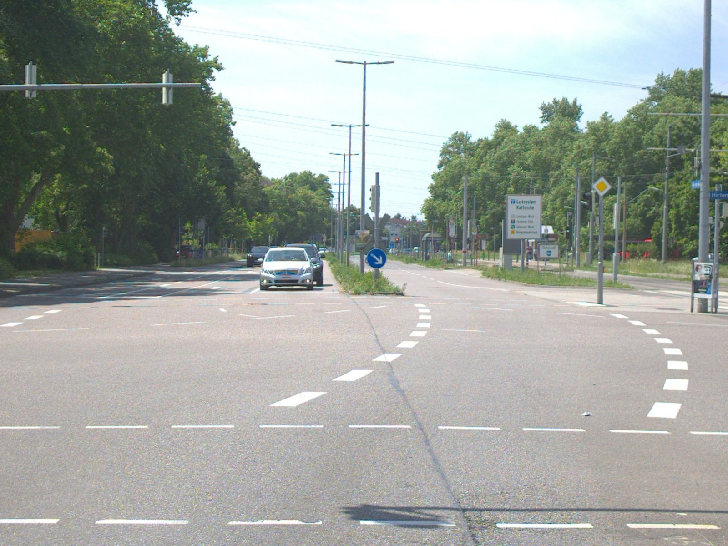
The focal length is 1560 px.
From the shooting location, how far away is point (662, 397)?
630 inches

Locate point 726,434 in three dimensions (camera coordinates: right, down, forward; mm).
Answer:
(3006, 1329, 12948)

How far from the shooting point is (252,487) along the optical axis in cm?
957

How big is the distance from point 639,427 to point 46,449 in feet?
16.6

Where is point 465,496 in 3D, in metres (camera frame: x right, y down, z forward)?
(0.61, 1.33, 9.33)

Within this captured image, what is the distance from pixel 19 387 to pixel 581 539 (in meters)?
9.46

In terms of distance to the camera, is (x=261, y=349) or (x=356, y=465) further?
(x=261, y=349)

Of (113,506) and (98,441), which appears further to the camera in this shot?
(98,441)

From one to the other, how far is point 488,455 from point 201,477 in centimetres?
237

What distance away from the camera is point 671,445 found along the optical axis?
39.4 ft

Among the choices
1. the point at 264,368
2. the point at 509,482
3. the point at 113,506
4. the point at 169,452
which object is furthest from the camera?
the point at 264,368

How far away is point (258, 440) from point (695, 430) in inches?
153

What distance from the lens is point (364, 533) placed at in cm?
825

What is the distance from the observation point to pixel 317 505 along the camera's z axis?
29.6 ft

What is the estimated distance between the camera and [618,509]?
9.03m

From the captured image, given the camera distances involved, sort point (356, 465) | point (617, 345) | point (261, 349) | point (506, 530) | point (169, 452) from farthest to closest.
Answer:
point (617, 345) → point (261, 349) → point (169, 452) → point (356, 465) → point (506, 530)

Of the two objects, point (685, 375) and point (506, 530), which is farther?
point (685, 375)

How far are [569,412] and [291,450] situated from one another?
12.9 feet

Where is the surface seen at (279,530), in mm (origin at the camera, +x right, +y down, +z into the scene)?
(-446, 1343, 8195)

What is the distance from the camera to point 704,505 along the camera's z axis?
9384 millimetres

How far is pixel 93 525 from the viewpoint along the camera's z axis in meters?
8.29

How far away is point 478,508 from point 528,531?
1.99ft

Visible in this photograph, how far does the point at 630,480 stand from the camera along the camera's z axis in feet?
33.6
